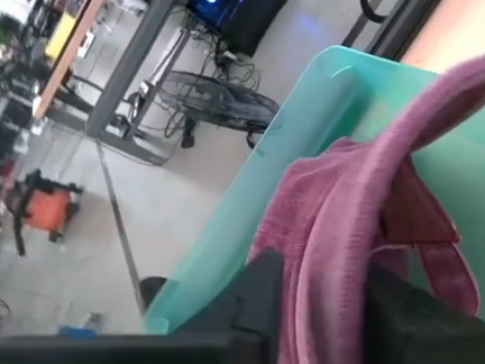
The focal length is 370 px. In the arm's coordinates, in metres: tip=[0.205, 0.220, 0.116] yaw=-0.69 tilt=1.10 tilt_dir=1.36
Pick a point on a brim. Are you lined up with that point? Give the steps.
Brim: pixel (446, 90)
Where the gripper would land if lowered straight down: (450, 321)
Gap right in the image ≈ 0.052 m
Gap up in the image ≈ 0.026 m
Image right, in the arm's axes = (cos(yaw), sin(yaw)) = (cos(-0.69), sin(-0.69)) = (0.771, -0.637)
Image up, in the arm's axes = (-sin(yaw), cos(yaw)) = (0.637, 0.771)
Move = gap right × image right + gap up × image up = 0.052 × (0.771, -0.637) + 0.026 × (0.637, 0.771) = (0.057, -0.013) m
Target = tip + move = (0.205, 0.220) + (0.057, -0.013) = (0.262, 0.207) m
Length of the move = √(0.057² + (-0.013)²) = 0.058 m
Lined up (within 0.02 m)? 0.058 ≥ 0.02, so no
